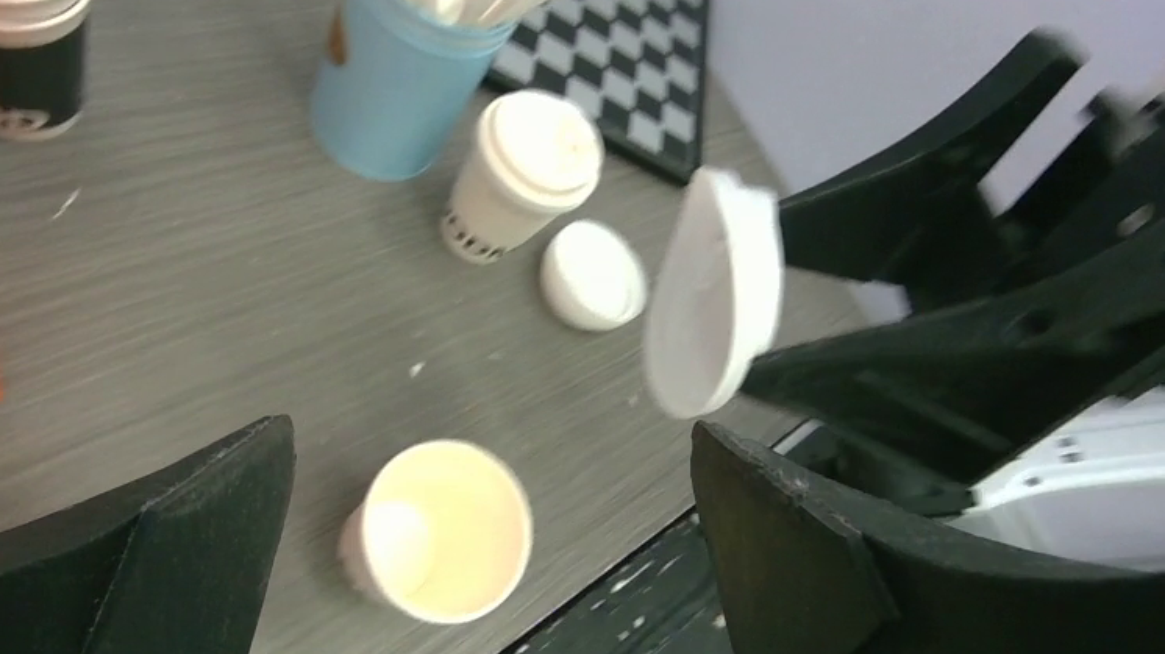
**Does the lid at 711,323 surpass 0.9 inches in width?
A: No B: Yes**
B: Yes

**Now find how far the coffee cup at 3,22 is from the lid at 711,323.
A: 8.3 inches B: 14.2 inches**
B: 14.2 inches

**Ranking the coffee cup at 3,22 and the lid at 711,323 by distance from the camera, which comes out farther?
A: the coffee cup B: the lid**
A: the coffee cup

